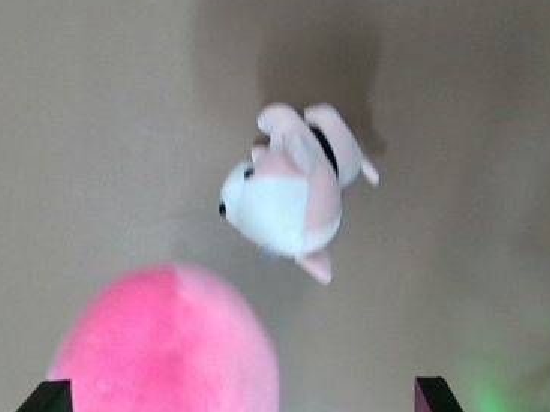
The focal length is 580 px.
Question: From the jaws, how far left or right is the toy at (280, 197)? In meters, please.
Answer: right: 0.013

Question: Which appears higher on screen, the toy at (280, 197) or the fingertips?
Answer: the toy at (280, 197)

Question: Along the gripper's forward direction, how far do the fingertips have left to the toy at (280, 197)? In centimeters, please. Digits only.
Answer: 36.0

